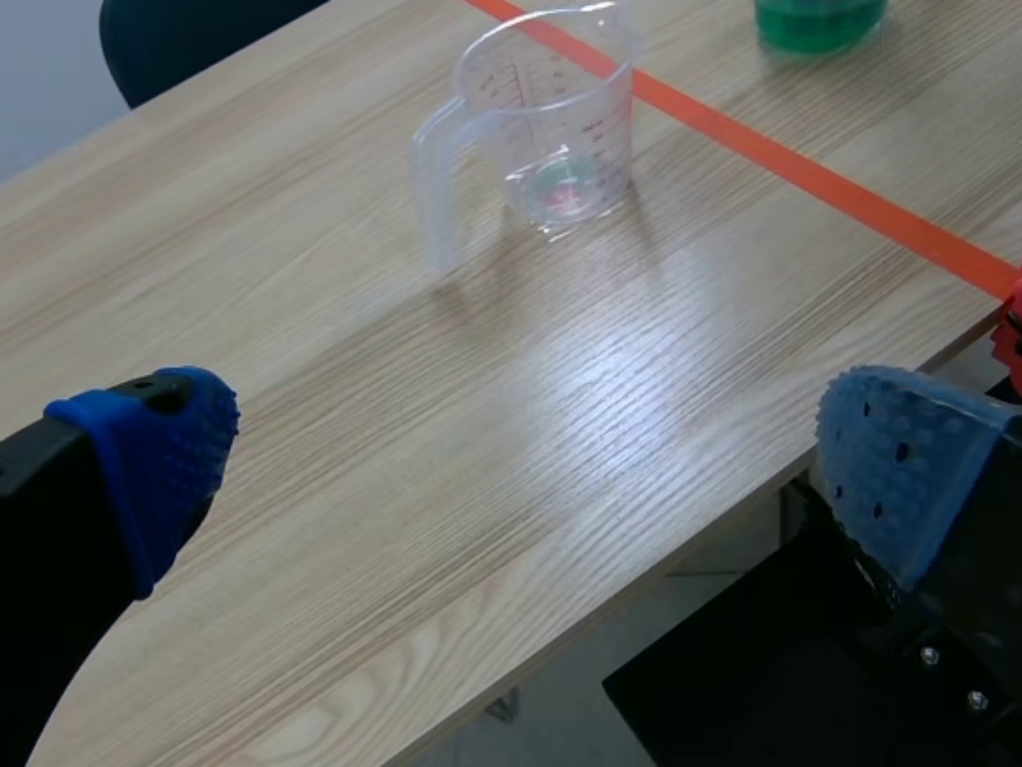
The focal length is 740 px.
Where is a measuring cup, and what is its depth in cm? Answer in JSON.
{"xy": [548, 120], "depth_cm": 35.2}
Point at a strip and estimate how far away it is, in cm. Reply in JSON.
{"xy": [902, 225], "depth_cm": 35.5}
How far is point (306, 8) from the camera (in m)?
0.693
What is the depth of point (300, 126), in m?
0.551
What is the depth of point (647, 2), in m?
0.532
